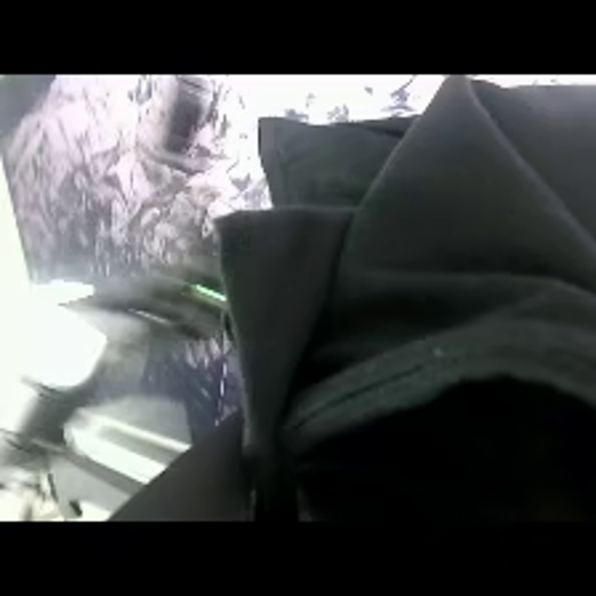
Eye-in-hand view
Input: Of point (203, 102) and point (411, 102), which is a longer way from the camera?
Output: Point (203, 102)
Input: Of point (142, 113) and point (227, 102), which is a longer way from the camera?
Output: Point (142, 113)
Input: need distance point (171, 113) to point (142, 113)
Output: 2.2in
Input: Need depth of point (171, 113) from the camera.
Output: 24.6in
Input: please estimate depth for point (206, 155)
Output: 23.5in
